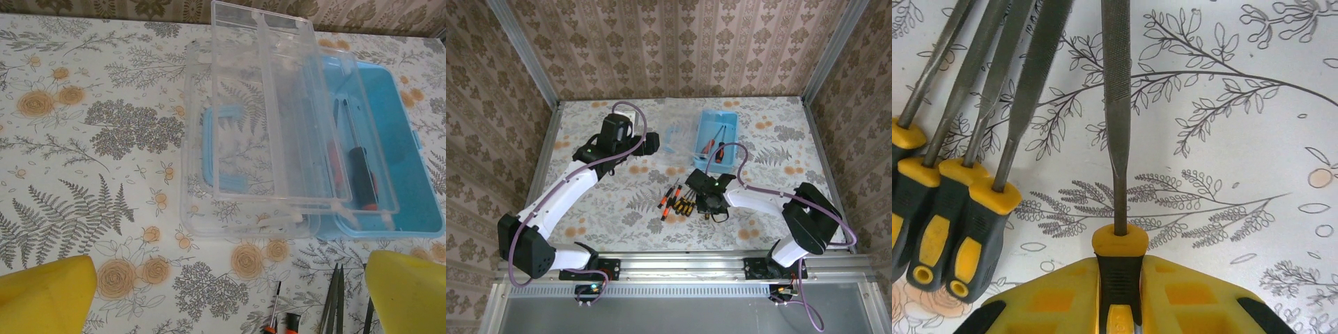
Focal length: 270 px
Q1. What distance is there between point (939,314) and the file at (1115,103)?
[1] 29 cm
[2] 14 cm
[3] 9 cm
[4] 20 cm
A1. [2] 14 cm

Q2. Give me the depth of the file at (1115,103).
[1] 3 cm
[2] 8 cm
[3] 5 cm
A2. [2] 8 cm

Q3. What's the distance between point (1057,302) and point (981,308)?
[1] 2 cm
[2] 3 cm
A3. [1] 2 cm

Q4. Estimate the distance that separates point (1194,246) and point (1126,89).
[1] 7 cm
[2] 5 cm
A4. [1] 7 cm

